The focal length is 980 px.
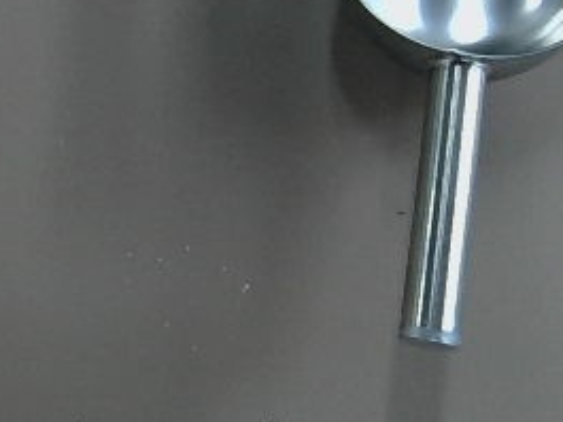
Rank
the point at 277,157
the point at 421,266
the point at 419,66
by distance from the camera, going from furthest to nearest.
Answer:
the point at 277,157 → the point at 419,66 → the point at 421,266

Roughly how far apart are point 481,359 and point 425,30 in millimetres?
120

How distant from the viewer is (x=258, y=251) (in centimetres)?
36.8

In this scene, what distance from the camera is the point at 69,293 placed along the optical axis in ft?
1.19

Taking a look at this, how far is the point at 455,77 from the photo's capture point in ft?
1.09

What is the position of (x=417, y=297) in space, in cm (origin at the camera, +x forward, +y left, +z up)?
(31.5, -4.2, -2.7)

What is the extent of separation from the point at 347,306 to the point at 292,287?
0.02 meters

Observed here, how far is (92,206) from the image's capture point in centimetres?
36.8

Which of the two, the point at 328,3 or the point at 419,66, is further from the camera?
the point at 328,3

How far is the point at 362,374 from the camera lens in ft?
1.20

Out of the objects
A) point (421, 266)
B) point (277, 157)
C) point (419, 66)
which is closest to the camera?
point (421, 266)

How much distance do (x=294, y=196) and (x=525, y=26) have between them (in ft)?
0.33

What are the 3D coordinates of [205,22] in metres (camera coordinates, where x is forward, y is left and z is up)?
(0.379, 0.030, 0.074)

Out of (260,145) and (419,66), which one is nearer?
(419,66)

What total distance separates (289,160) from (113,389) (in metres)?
0.11

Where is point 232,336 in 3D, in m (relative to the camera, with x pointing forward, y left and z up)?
(0.364, 0.018, -0.046)

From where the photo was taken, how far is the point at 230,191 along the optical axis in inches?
14.60

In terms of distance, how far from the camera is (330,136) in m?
0.38

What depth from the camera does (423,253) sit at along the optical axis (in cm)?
31.9

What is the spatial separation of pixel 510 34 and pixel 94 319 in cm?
18.1

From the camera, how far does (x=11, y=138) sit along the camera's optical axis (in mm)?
370

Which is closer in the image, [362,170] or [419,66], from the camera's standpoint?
[419,66]

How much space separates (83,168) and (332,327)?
110 millimetres
